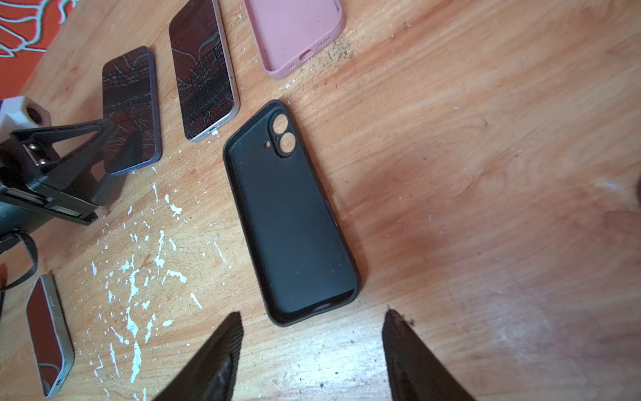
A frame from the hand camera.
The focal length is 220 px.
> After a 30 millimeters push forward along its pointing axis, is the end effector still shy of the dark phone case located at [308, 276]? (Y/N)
Y
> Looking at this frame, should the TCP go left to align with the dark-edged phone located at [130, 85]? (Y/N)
Y
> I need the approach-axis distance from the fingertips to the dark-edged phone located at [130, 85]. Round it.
26 centimeters
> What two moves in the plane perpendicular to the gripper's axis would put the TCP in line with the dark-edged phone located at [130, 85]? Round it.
23 centimeters to the left, 7 centimeters up
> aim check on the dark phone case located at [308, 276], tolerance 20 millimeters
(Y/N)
N
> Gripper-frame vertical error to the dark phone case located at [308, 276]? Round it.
3 centimeters down
